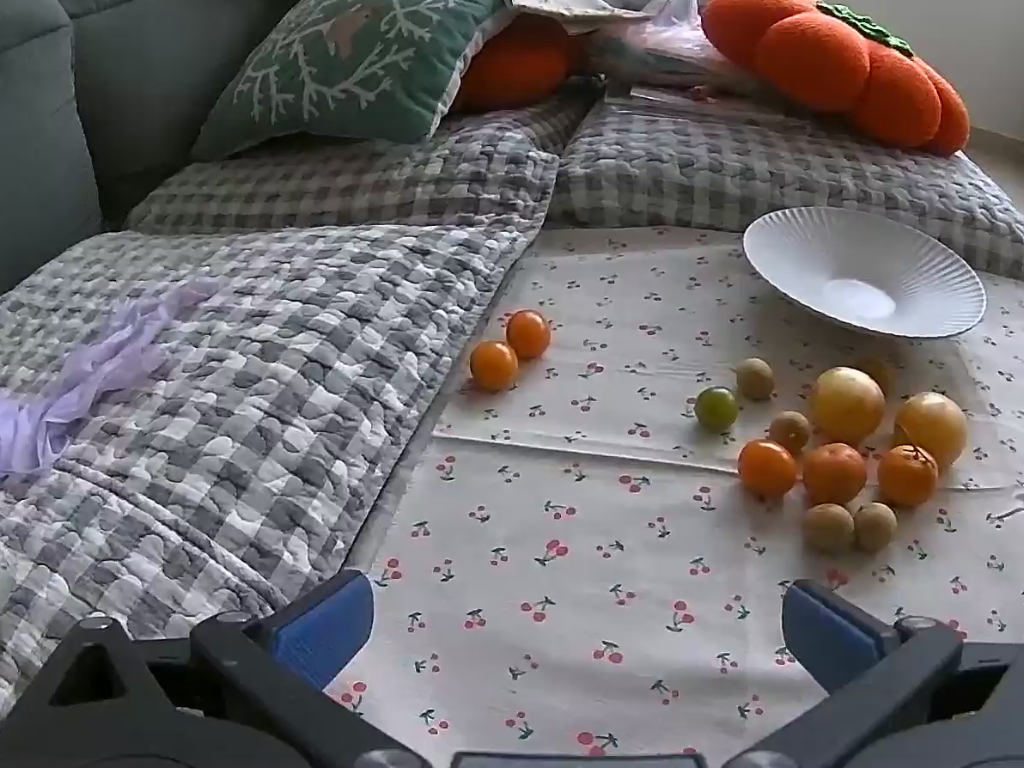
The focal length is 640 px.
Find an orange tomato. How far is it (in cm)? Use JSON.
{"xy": [766, 467], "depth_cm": 35.2}
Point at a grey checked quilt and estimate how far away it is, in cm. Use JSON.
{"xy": [642, 161], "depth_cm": 57.7}
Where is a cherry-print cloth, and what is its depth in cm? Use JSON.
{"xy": [580, 580], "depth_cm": 32.4}
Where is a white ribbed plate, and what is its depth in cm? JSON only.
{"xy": [871, 273], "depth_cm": 52.1}
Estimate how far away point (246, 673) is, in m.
0.08
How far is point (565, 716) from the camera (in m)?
0.27
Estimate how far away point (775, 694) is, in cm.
27.1
